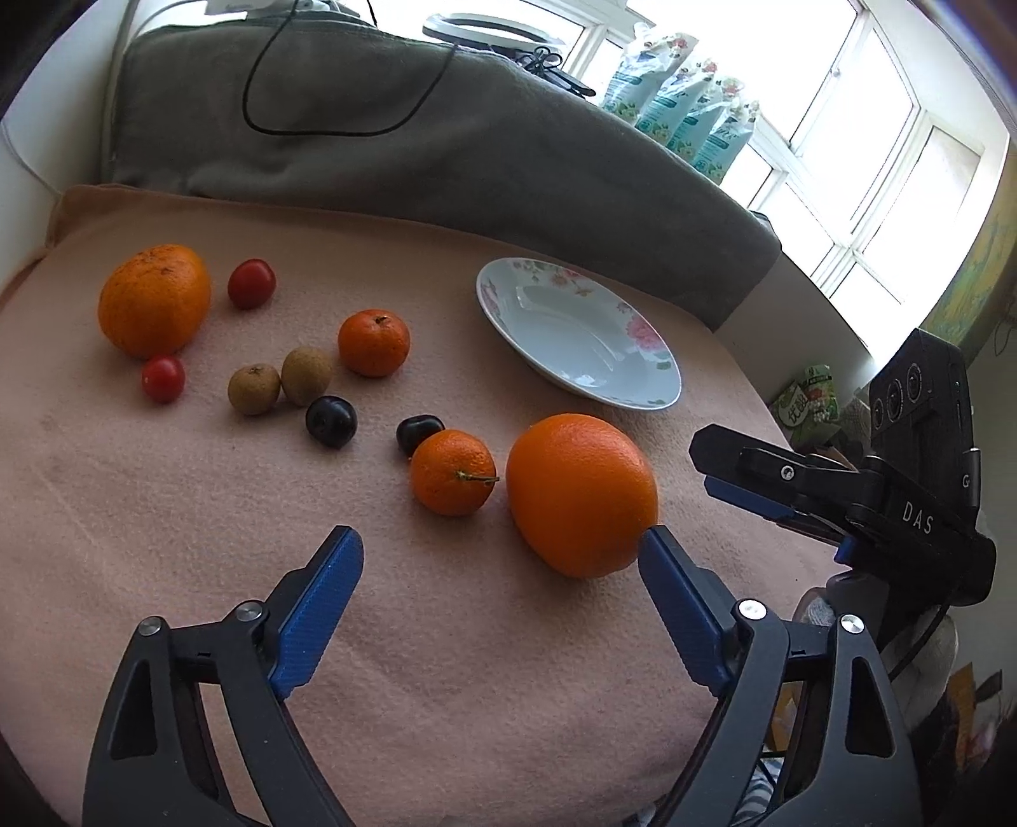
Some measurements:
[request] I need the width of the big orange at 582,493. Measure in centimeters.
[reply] 6.3
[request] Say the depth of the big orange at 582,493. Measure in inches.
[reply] 5.8
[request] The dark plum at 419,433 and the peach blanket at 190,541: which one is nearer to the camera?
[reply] peach blanket
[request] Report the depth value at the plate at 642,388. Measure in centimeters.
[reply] 28.5
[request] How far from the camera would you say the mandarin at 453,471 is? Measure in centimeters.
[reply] 15.5
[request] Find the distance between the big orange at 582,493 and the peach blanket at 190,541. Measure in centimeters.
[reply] 15.8
